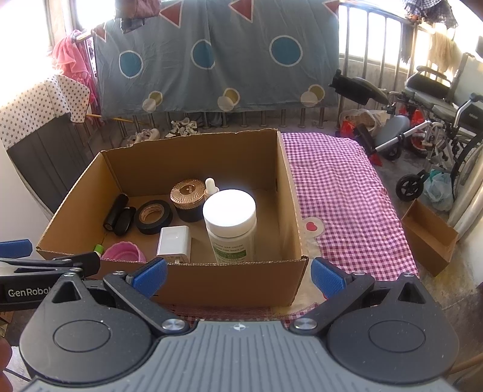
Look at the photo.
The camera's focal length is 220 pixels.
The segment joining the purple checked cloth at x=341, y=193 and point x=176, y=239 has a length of 26.9 cm.
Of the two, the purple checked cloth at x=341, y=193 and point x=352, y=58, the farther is point x=352, y=58.
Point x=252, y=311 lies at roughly 23.3 cm from the camera.
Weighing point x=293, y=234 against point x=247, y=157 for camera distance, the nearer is point x=293, y=234.
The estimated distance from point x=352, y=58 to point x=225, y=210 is 153.9 cm.
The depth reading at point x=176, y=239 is 28.1 cm.
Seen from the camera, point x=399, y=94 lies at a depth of 91.5 cm.
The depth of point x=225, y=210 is 20.5 cm.
